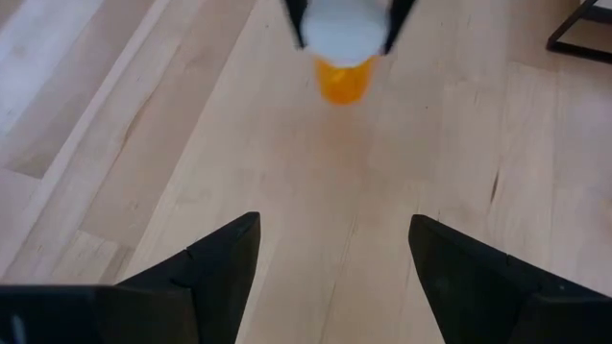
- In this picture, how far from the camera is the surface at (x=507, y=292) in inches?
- Its depth is about 2.4 inches.
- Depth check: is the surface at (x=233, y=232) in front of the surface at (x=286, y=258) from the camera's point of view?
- yes
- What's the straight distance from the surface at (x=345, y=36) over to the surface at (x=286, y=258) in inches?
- Somewhere around 5.7 inches.
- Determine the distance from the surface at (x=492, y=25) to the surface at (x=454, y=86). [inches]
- Straight line: 3.3 inches.
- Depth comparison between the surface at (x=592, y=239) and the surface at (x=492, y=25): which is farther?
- Looks like the surface at (x=492, y=25).
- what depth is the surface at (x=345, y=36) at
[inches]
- 6.5 inches, roughly.
